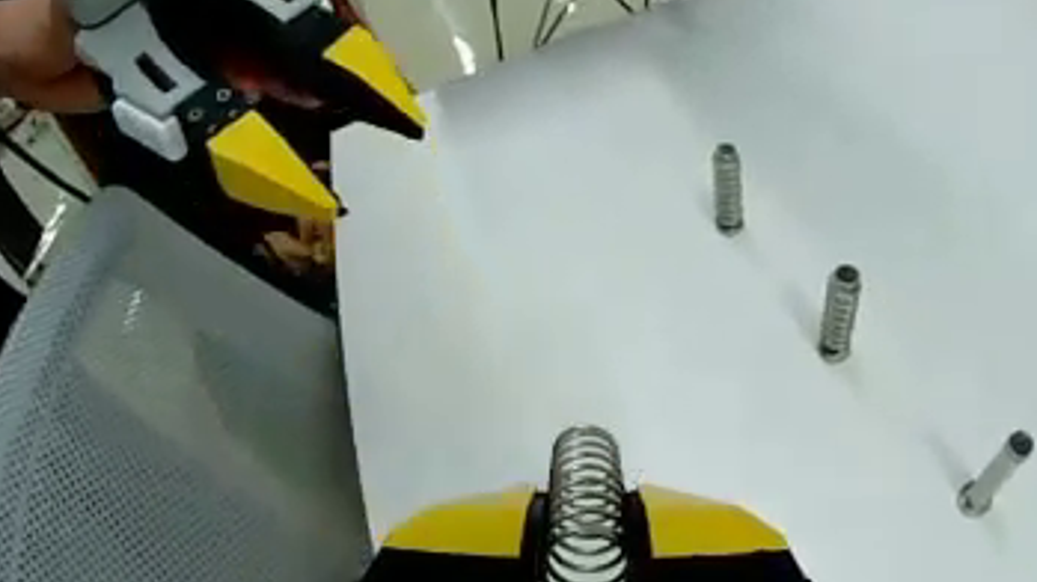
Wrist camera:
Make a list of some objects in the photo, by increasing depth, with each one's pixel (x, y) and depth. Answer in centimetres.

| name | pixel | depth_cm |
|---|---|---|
| metal bolt | [976, 497] | 20.4 |
| metal bolt | [845, 283] | 24.8 |
| metal bolt | [726, 161] | 32.5 |

